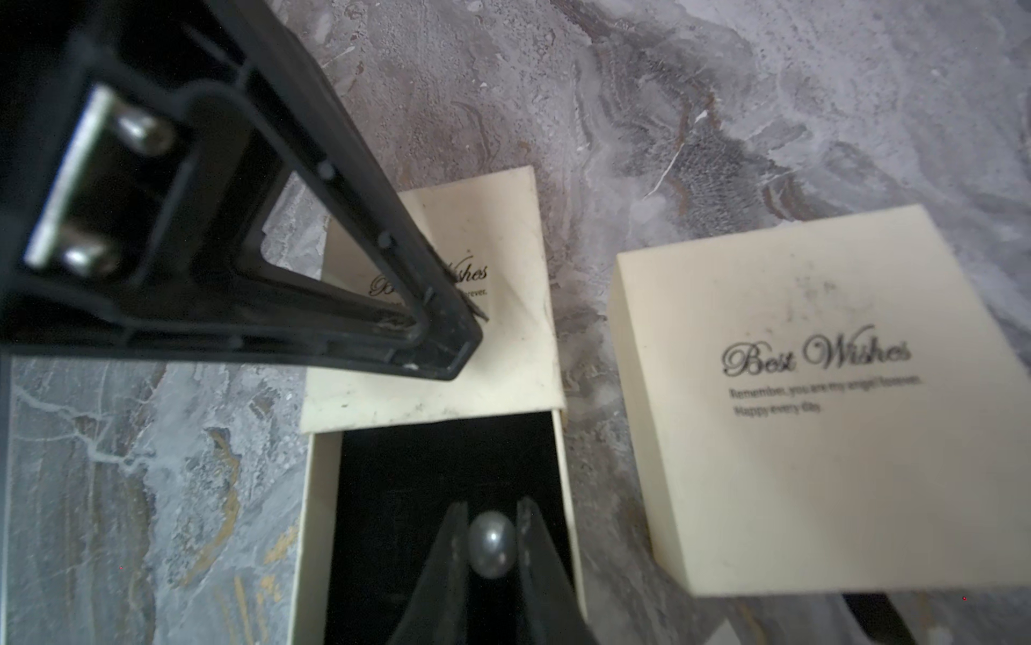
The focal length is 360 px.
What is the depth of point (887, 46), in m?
0.156
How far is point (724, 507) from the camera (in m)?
0.078
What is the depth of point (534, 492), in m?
0.098
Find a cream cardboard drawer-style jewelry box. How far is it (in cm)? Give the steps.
Position in the image: (384, 478)
Endpoints: (301, 418), (563, 394)
Apparent span = sqrt((563 - 301)^2 + (418 - 394)^2) = 263 px
True span: about 7.6 cm
Depth = focal length * true span / apparent span = 360 * 7.6 / 263 = 10.4 cm
